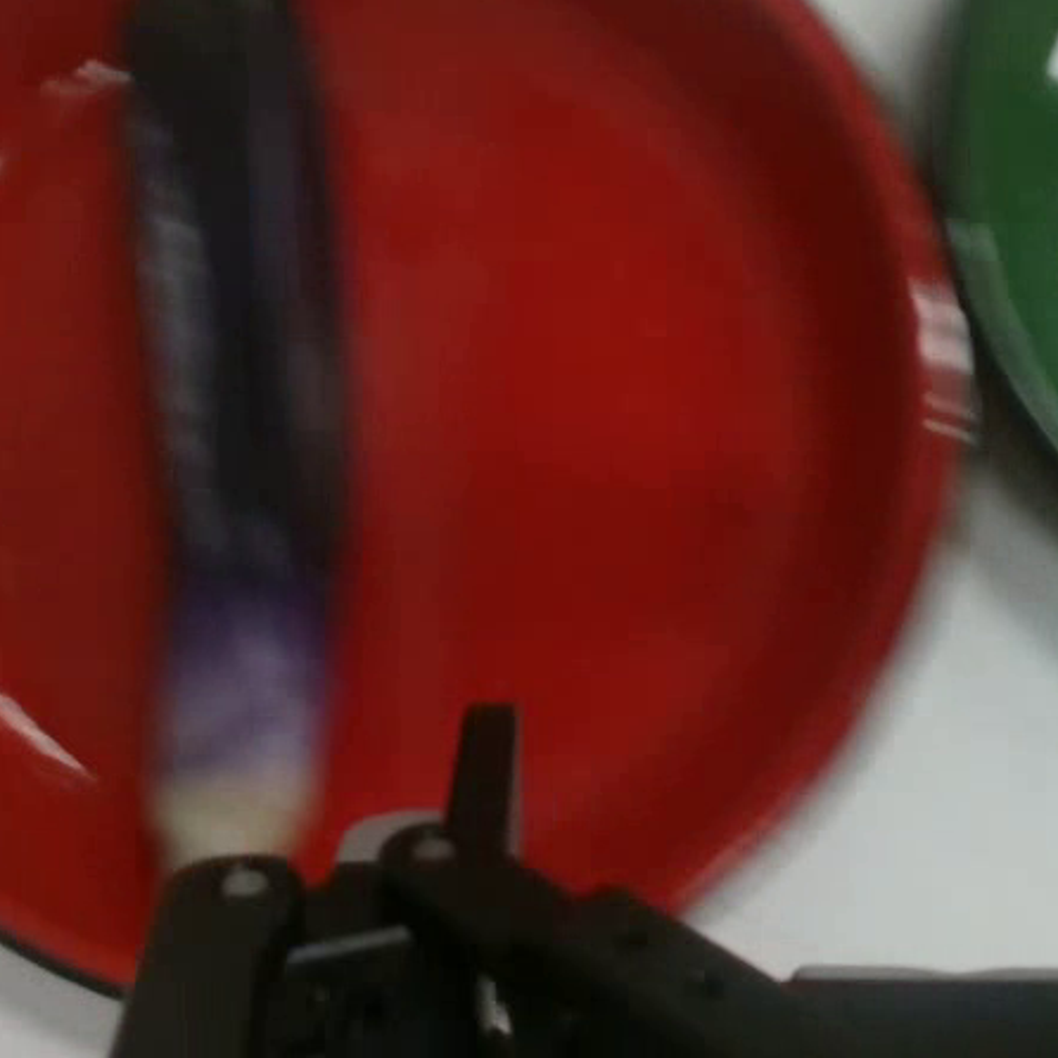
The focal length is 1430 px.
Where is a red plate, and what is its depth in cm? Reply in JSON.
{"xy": [617, 392], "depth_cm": 30.4}
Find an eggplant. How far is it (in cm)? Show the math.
Location: (238, 392)
Endpoints: (161, 408), (346, 401)
Span in the image = √((346 - 161)² + (408 - 401)²) = 185 px
Actual span ≈ 3.6 cm
Distance = focal length × actual span / span in the image = 1430 × 3.6 / 185 = 27.8 cm
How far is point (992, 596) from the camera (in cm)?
29.3
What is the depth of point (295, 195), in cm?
28.3
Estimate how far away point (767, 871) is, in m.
0.28
